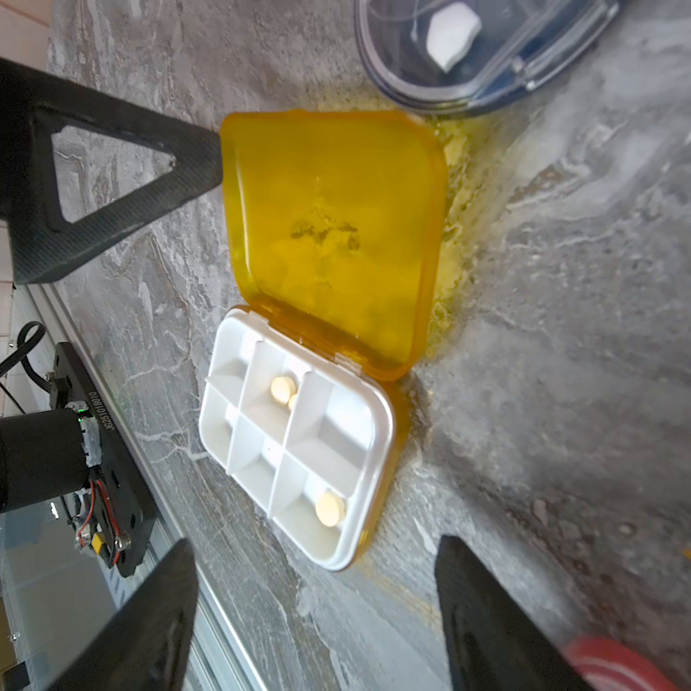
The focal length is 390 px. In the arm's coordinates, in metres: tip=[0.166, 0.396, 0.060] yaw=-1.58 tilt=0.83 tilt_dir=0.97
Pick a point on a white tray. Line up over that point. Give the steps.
White tray: at (295, 454)
Going straight down, the gripper lands at: (416, 499)
Offset right in the image ≈ -0.040 m
Offset up in the image ≈ 0.010 m
Image right, in the arm's axes = (cos(yaw), sin(yaw)) = (cos(-1.58), sin(-1.58)) = (-0.009, -1.000)
Image up, in the arm's axes = (-sin(yaw), cos(yaw)) = (1.000, -0.009)
Move = offset right * image right + offset up * image up = -0.040 * (-0.009, -1.000) + 0.010 * (1.000, -0.009) = (0.010, 0.040) m
New position = tip + move = (0.166, 0.396) + (0.010, 0.040) = (0.176, 0.436) m
Distance to move = sqrt(0.010^2 + 0.040^2) = 0.041 m
Lined up to begin with (within 0.02 m)? 0.041 >= 0.02, so no
